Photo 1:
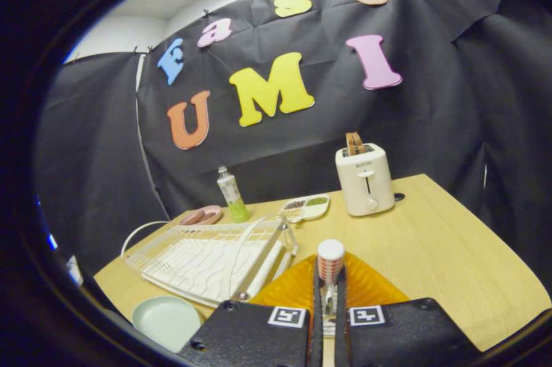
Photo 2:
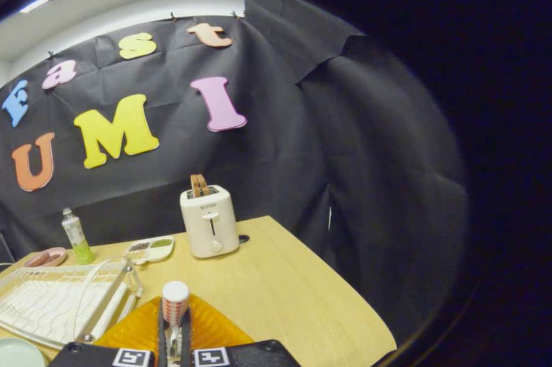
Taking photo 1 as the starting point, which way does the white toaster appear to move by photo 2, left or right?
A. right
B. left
B
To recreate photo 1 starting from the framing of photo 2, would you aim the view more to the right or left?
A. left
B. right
A
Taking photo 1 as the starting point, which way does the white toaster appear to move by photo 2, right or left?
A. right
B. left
B
